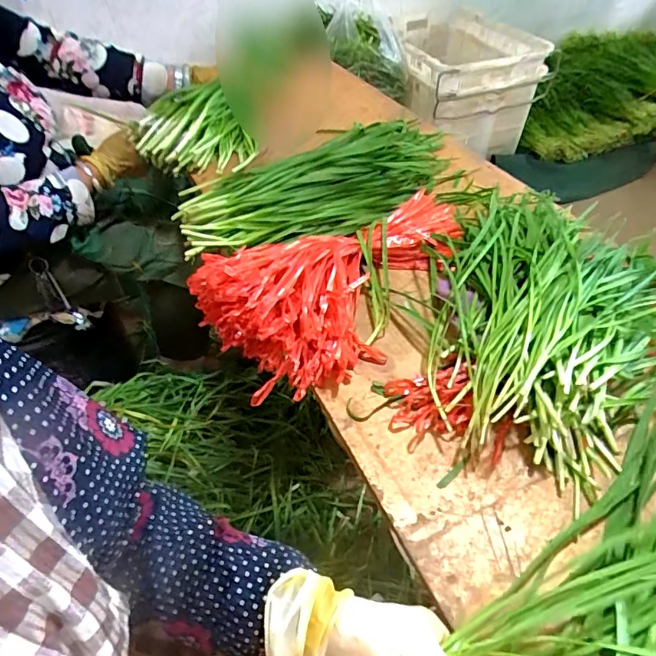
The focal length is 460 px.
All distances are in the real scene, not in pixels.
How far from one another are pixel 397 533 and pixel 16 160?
77.3 cm

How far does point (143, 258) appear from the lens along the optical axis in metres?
0.88

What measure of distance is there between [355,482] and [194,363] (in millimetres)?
522

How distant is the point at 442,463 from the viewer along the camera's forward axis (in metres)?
0.42

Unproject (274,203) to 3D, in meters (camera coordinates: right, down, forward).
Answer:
(-0.077, -0.181, 0.667)

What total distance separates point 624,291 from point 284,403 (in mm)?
755

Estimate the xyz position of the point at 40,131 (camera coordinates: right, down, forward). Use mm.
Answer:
(-488, -334, 782)

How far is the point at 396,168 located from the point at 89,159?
504 mm

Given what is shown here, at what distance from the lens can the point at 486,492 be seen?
40.0 cm

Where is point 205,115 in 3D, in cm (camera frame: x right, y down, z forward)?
(-20.9, -36.1, 78.5)

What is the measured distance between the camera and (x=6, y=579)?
0.590ft

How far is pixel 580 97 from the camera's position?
7.079 ft

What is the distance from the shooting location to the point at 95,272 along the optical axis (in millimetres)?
860

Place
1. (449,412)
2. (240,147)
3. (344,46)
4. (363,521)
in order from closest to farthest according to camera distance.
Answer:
(449,412) < (240,147) < (363,521) < (344,46)

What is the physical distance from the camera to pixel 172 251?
2.993 feet

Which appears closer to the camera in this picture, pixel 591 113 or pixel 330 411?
pixel 330 411

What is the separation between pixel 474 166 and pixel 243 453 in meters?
0.70

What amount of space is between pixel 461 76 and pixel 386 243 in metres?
1.23

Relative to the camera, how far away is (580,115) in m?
2.17

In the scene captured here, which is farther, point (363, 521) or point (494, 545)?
point (363, 521)

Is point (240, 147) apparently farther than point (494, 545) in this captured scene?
Yes

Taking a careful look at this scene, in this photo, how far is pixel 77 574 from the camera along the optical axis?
20.9cm

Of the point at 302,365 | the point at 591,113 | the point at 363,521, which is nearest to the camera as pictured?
the point at 302,365
